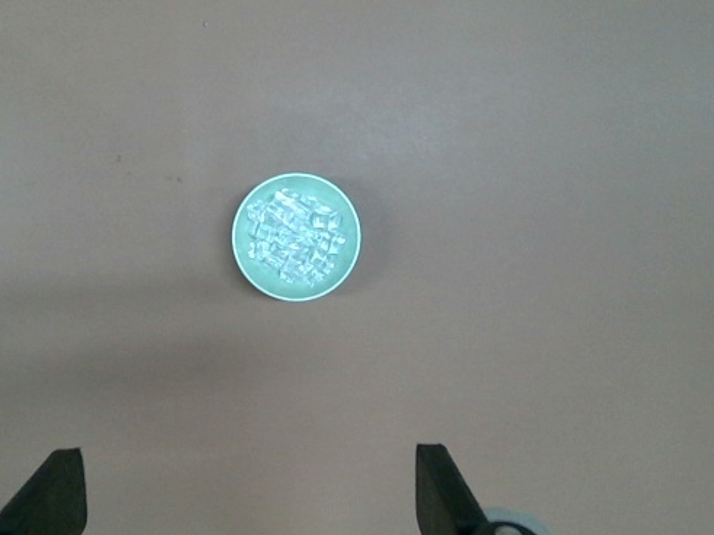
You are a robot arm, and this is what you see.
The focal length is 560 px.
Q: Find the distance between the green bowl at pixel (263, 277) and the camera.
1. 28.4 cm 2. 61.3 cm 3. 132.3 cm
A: 2.
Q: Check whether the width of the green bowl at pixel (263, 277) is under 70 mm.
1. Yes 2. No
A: 2.
